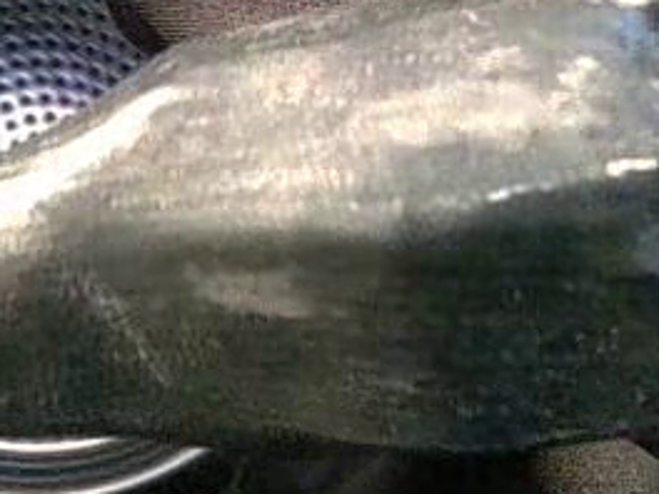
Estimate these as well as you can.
camera to the point at (320, 395) distance pls
Roughly is fine.

About 58 millimeters.

Now find how far the point at (320, 395) is from the point at (500, 138). Roughly is fine.

About 18 millimeters.

Is the point at (218, 48) more than 140 millimeters from where the picture was taken?

No.

How far apart, point to point, are the point at (218, 48) and the point at (178, 395)? Roughly is fine.

About 21 millimeters.

The point at (632, 415) is how far from the point at (328, 385)? Roughly is fine.

About 17 millimeters.

What's the distance from my viewpoint to the point at (550, 118)? Roughly is fine.

About 52 millimeters.

